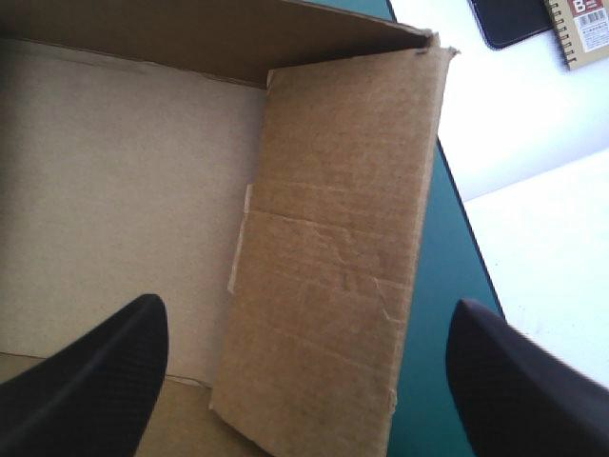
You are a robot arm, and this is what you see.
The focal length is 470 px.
- gripper tip distance to the box at pixel x=131, y=152: 20 cm
